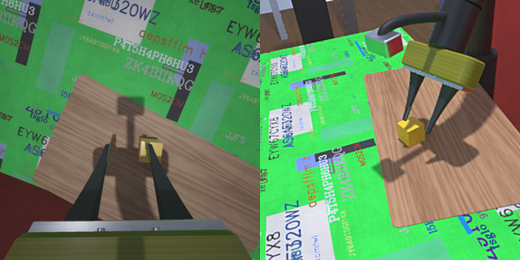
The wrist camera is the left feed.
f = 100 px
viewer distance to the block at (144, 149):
6.1 inches
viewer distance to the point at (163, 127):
7.2 inches
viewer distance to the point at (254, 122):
7.0 inches
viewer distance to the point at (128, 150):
7.5 inches
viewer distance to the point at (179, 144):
7.3 inches
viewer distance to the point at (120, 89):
7.2 inches
